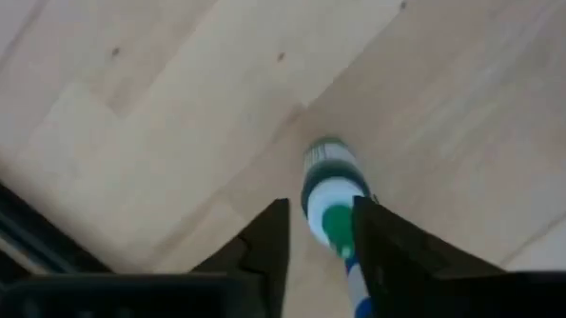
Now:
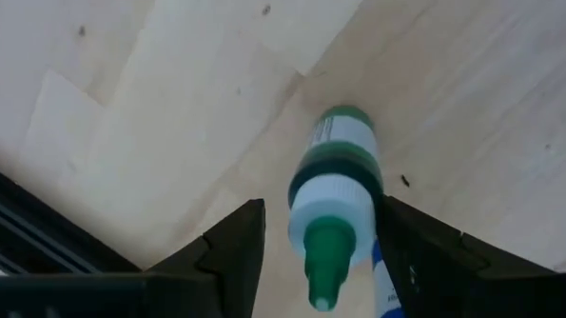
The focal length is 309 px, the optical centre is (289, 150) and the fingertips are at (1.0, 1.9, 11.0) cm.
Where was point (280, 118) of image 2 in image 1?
[278, 142]
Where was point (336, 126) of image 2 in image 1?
[328, 150]
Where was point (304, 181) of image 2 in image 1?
[313, 187]
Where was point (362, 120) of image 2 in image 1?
[347, 149]
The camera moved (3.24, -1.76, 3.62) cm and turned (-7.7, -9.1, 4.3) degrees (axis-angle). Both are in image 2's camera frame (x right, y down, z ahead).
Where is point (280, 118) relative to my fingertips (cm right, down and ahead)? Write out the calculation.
Same point in image 1: (278, 142)
Lens distortion: small
With the camera's turn undone = (278, 142) rotated by (7.7, 9.1, -4.3) degrees = (325, 99)
Disparity in x = 325 − 280 = 45 px
Pixels from centre = 325 − 289 = 36 px
Depth = (focal length × move right − pixels from centre × move ahead) / disparity = (309 × 3.24 − 36 × 3.62) / 45 = (1001.16 − 130.32) / 45 = 870.84 / 45 = 19.4 cm
Right of the camera = (x − centre x) × depth / focal length = (280 − 289) × 19.4 / 309 = -0.6 cm
Down from the camera = (y − centre y) × depth / focal length = (118 − 150) × 19.4 / 309 = -2.0 cm
Offset = (right, down, depth) − fingertips = (-0.6, -2.0, 19.4) − (1.0, 1.9, 11.0) = (-1.6, -3.9, 8.4) cm
Would closing now pinch that exact spot? no
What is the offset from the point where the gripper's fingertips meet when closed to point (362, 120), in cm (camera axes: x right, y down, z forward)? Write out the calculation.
Same point in image 1: (347, 149)
Lens distortion: small
With the camera's turn undone = (347, 149) rotated by (7.7, 9.1, -4.3) degrees = (399, 100)
Disparity in x = 399 − 362 = 37 px
Pixels from centre = 399 − 289 = 110 px
Depth = (focal length × move right − pixels from centre × move ahead) / disparity = (309 × 3.24 − 110 × 3.62) / 37 = (1001.16 − 398.2) / 37 = 602.96 / 37 = 16.3 cm
Right of the camera = (x − centre x) × depth / focal length = (362 − 289) × 16.3 / 309 = 3.9 cm
Down from the camera = (y − centre y) × depth / focal length = (120 − 150) × 16.3 / 309 = -1.6 cm
Offset = (right, down, depth) − fingertips = (3.9, -1.6, 16.3) − (1.0, 1.9, 11.0) = (2.9, -3.5, 5.3) cm
Would closing now pinch that exact spot? no
